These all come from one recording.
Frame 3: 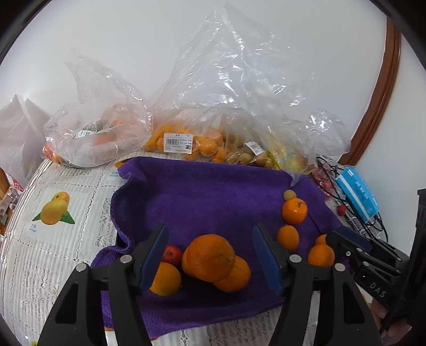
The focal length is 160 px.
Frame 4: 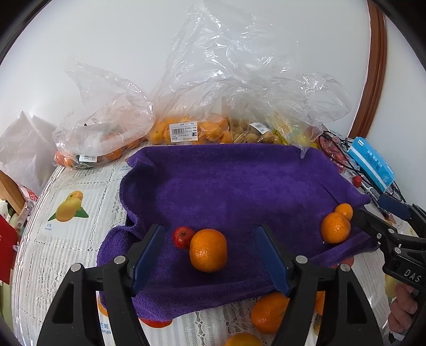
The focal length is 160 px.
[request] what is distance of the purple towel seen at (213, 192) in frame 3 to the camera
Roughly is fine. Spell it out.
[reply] twenty-six centimetres
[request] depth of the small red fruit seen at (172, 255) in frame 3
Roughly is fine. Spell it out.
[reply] fifteen centimetres
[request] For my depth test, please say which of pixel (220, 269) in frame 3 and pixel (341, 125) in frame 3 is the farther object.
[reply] pixel (341, 125) in frame 3
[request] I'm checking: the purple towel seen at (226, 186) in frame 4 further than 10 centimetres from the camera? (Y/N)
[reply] Y
